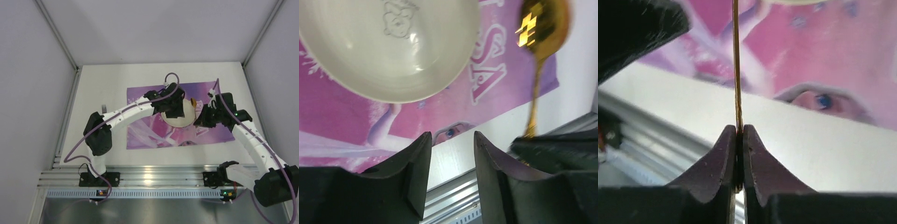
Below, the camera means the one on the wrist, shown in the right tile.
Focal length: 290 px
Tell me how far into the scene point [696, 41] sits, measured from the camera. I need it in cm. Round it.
33 cm
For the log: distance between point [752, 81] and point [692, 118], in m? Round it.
0.12 m
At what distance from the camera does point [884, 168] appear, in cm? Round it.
26 cm
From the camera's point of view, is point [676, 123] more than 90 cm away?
no
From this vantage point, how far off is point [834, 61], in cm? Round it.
25 cm
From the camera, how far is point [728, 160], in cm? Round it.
10 cm
